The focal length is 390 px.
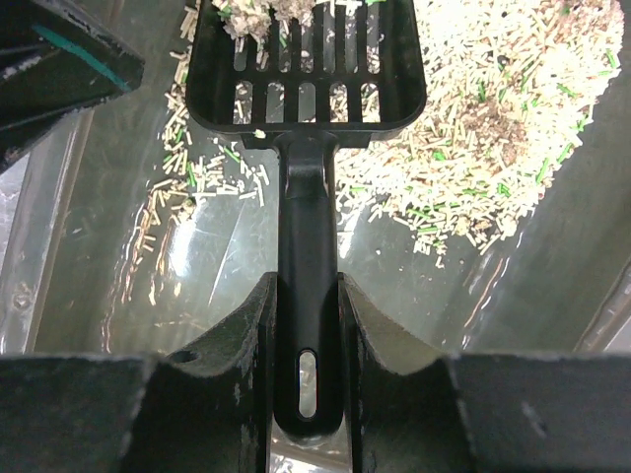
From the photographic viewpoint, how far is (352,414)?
0.100m

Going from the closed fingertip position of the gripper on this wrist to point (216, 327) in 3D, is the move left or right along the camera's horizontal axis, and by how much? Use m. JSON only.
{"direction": "left", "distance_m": 0.022}

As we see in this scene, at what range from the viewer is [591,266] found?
0.693 ft

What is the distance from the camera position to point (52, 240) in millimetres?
224

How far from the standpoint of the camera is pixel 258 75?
0.191 m

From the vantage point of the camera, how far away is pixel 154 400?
0.125 ft

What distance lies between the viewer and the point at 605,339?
0.178 meters

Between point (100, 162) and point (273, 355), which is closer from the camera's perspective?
point (273, 355)

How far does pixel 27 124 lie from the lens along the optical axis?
0.312 feet

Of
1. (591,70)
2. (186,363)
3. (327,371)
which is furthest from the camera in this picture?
(591,70)

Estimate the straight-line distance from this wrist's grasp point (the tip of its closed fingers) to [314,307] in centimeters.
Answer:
2.1

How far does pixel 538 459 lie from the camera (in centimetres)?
2.9

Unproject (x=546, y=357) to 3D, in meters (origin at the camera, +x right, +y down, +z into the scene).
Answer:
(0.021, 0.011, 0.034)

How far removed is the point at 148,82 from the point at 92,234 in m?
0.094

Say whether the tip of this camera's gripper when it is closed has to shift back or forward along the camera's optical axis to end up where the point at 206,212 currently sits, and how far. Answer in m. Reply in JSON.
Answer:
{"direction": "forward", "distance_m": 0.074}

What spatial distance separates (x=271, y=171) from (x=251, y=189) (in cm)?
1.5

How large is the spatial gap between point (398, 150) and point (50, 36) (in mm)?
167

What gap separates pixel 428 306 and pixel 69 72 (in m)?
0.214

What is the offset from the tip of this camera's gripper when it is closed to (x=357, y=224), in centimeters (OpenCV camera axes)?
(2.8, -2.6, 7.7)

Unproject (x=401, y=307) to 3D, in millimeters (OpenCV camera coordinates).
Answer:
(55, 44, 240)

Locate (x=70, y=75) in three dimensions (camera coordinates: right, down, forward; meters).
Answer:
(-0.062, -0.041, 0.097)

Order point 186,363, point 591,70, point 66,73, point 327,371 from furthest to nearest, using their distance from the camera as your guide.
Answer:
point 591,70, point 327,371, point 66,73, point 186,363

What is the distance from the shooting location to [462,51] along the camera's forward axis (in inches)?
8.01

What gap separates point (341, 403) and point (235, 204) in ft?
0.446

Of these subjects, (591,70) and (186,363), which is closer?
(186,363)

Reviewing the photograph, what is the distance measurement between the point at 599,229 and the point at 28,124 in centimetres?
26.4

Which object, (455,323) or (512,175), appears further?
(455,323)
